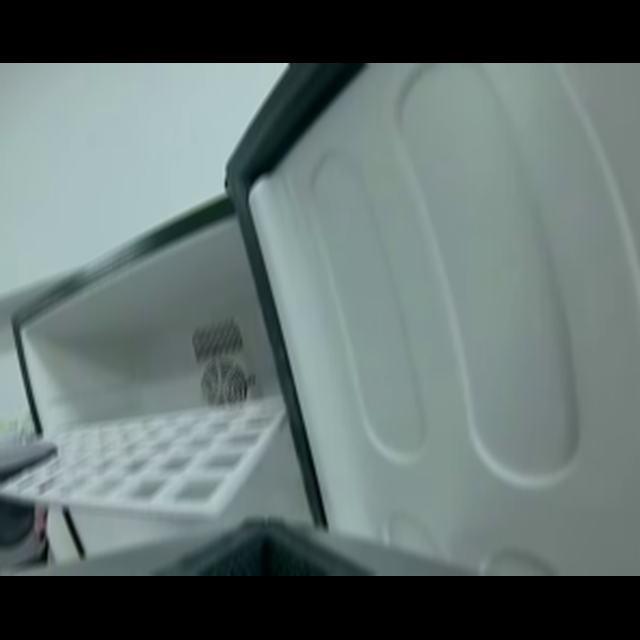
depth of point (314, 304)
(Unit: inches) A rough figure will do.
7 inches
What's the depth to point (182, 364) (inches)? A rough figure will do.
20 inches
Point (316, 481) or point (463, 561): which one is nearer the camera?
point (463, 561)
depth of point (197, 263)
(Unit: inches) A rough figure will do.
12 inches
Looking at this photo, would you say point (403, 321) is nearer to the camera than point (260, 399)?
yes
